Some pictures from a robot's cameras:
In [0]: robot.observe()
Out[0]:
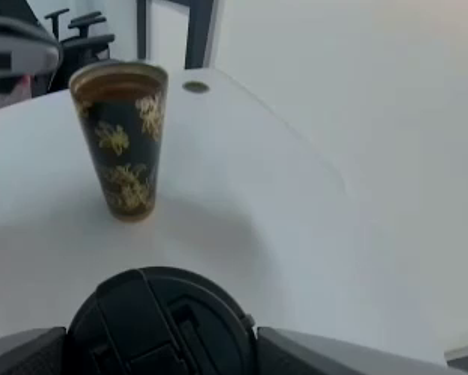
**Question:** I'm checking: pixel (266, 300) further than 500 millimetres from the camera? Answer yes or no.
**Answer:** No.

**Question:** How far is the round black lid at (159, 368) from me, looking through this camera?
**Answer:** 72 millimetres.

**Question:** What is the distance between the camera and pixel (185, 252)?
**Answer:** 260 millimetres.

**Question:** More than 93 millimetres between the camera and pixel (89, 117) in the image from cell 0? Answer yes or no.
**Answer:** Yes.

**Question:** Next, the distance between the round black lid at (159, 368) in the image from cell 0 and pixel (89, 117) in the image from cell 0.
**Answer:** 176 millimetres.

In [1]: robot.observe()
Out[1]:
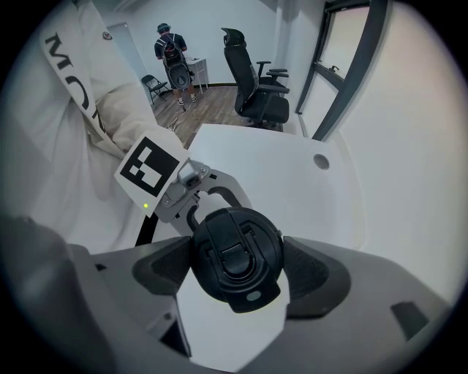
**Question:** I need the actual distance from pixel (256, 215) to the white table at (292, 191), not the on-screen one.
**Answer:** 258 millimetres.

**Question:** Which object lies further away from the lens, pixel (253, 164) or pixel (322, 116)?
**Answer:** Pixel (322, 116).

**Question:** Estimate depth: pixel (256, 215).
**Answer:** 91 millimetres.

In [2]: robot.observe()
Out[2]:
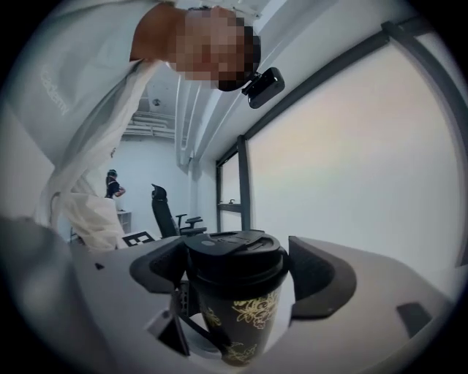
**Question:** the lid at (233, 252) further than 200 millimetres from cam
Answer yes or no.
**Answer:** No.

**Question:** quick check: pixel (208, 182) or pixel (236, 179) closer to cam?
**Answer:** Pixel (236, 179).

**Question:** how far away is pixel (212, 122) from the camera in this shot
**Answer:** 1380 millimetres.

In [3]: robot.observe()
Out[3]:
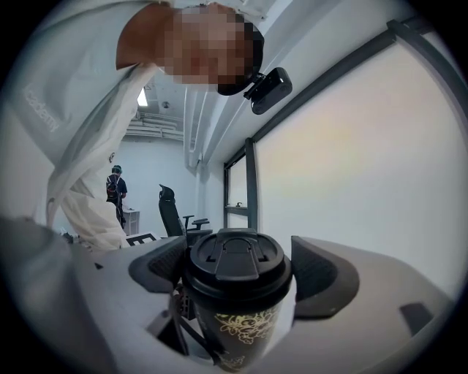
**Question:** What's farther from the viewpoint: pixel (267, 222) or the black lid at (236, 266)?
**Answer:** Pixel (267, 222).

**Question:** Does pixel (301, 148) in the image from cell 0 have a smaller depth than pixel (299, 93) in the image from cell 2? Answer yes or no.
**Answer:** Yes.

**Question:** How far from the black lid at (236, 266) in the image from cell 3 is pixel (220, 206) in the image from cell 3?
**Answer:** 2031 millimetres.

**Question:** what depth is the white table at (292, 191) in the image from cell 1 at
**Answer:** 300 millimetres.

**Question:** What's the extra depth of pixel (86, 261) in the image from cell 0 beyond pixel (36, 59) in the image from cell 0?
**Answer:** 75 millimetres.

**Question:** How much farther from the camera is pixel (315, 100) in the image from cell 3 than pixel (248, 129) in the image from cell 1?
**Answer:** 187 millimetres.

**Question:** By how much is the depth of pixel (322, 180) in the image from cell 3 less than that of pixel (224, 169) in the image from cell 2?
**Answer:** 1348 millimetres.

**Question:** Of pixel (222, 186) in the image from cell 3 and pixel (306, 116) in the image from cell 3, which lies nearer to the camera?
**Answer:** Pixel (306, 116) in the image from cell 3.

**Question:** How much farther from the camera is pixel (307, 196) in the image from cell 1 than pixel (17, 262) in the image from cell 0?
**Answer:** 115 millimetres.

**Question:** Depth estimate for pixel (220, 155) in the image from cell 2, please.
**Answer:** 2012 millimetres.

